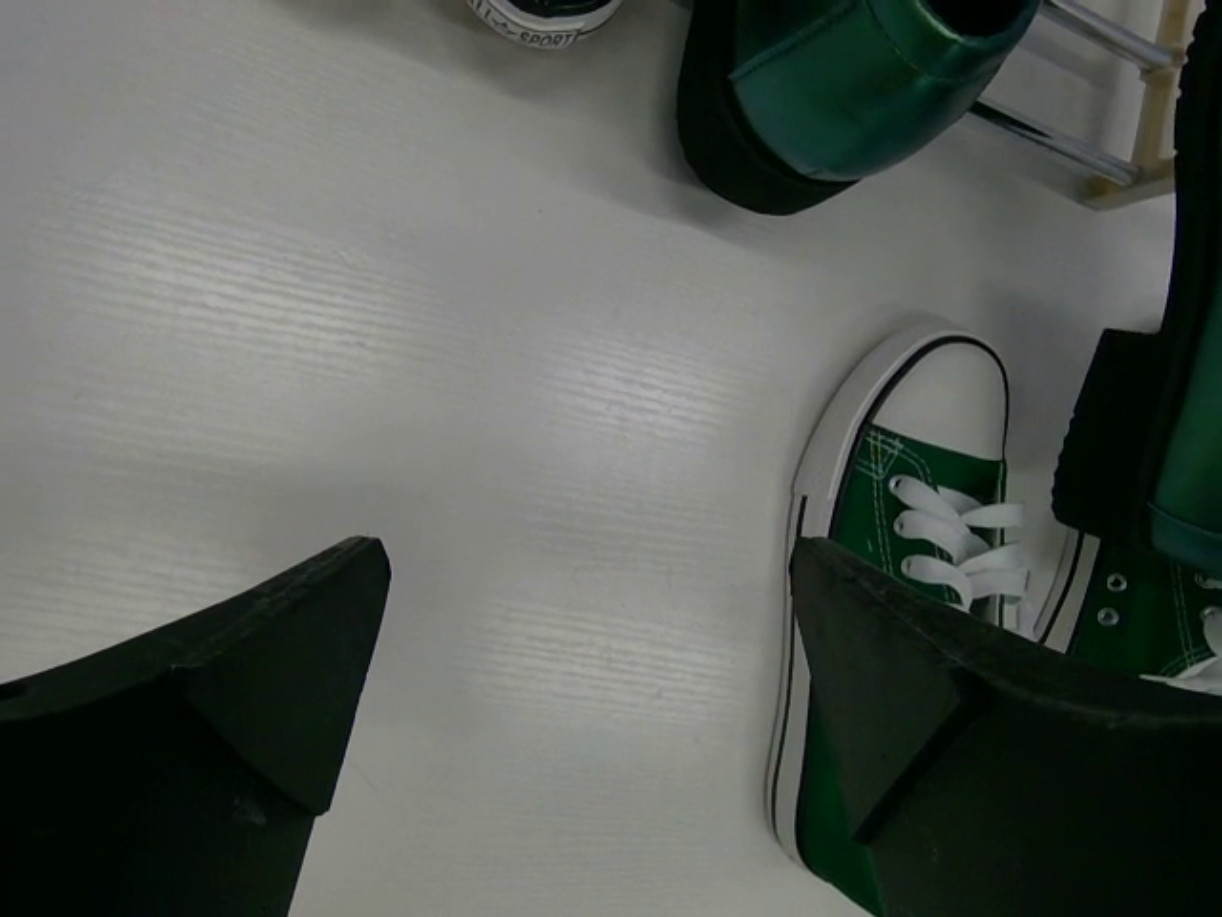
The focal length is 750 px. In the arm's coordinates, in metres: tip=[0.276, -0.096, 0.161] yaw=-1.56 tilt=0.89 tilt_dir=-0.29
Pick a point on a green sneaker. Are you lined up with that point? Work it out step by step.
Green sneaker: pixel (902, 476)
Spot straight below the gripper: (469, 492)
Offset right in the picture ≈ 0.174 m
Offset up in the picture ≈ 0.003 m
Picture right, in the arm's axes = (cos(yaw), sin(yaw)) = (cos(-1.56), sin(-1.56)) = (0.011, -1.000)
Picture up, in the arm's axes = (-sin(yaw), cos(yaw)) = (1.000, 0.011)
Move = offset right * picture right + offset up * picture up = 0.174 * (0.011, -1.000) + 0.003 * (1.000, 0.011) = (0.005, -0.174) m
Goal = tip + move = (0.276, -0.096) + (0.005, -0.174) = (0.281, -0.270) m
Length of the move = sqrt(0.005^2 + (-0.174)^2) = 0.174 m
Lined up (within 0.02 m)? 0.174 >= 0.02, so no
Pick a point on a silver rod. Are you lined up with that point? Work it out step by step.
Silver rod: pixel (1127, 39)
Spot straight below the gripper: (469, 492)
Offset right in the picture ≈ 0.310 m
Offset up in the picture ≈ 0.208 m
Picture right, in the arm's axes = (cos(yaw), sin(yaw)) = (cos(-1.56), sin(-1.56)) = (0.011, -1.000)
Picture up, in the arm's axes = (-sin(yaw), cos(yaw)) = (1.000, 0.011)
Move = offset right * picture right + offset up * picture up = 0.310 * (0.011, -1.000) + 0.208 * (1.000, 0.011) = (0.211, -0.308) m
Goal = tip + move = (0.276, -0.096) + (0.211, -0.308) = (0.487, -0.404) m
Length of the move = sqrt(0.211^2 + (-0.308)^2) = 0.373 m
Lined up (within 0.02 m)? 0.373 >= 0.02, so no
